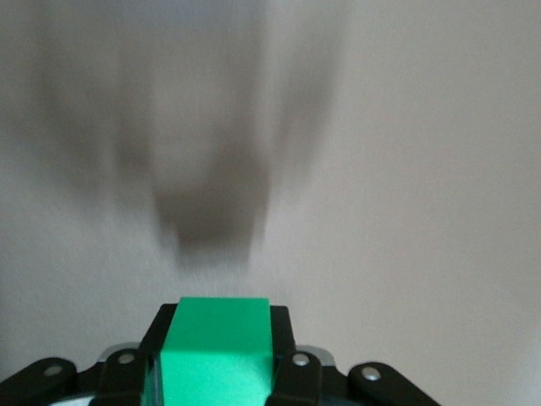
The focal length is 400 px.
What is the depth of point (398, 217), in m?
0.195
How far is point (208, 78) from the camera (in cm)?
16.0
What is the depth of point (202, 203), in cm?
18.2
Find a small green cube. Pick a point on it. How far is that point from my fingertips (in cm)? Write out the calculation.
Where the fingertips would meet: pixel (224, 345), depth ~ 16.4 cm
Small green cube: pixel (218, 366), depth ~ 12.0 cm
Ahead = object depth - fingertip depth = 12.0 - 16.4 = -4.4 cm
Right of the fingertips ~ 0.1 cm
Down from the fingertips ~ -1.0 cm
Total distance = sqrt(ahead**2 + right**2 + down**2) = sqrt((-4.4)**2 + 0.1**2 + (-1.0)**2) = 4.5 cm
